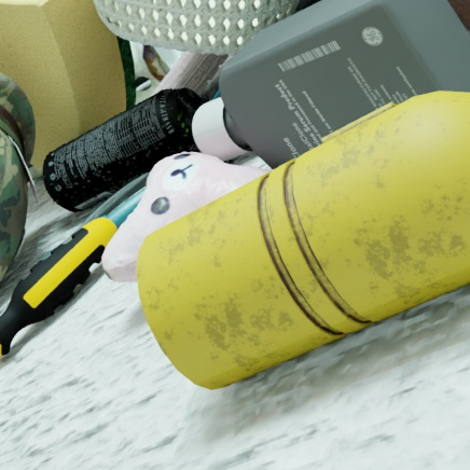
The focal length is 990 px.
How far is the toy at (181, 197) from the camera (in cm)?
53.2
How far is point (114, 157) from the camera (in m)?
0.713
